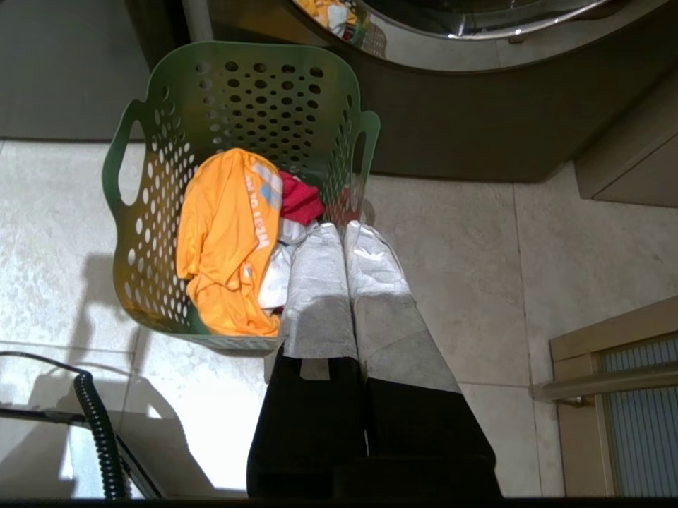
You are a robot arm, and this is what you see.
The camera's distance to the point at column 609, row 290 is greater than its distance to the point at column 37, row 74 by 18.3 centimetres.
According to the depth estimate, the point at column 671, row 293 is 84.2 centimetres from the camera.
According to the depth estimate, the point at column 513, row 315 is 79.2 centimetres from the camera.
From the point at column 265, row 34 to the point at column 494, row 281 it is 53.9 centimetres.
